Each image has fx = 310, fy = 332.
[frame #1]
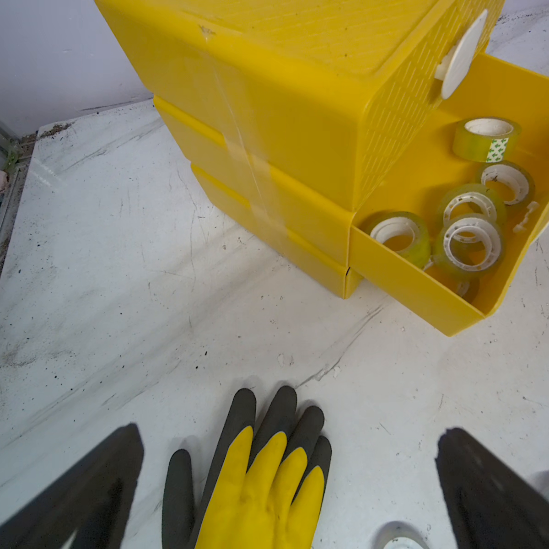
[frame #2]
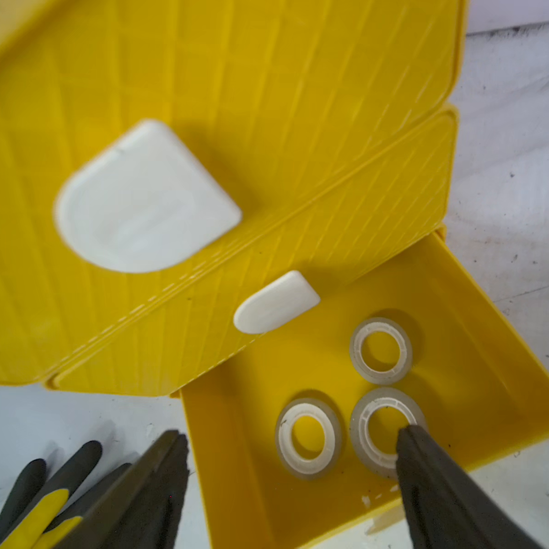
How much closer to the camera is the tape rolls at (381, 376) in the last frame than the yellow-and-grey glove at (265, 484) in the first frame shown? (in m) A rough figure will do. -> 0.04
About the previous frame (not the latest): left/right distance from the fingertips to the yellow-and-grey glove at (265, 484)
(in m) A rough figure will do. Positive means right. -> -0.02
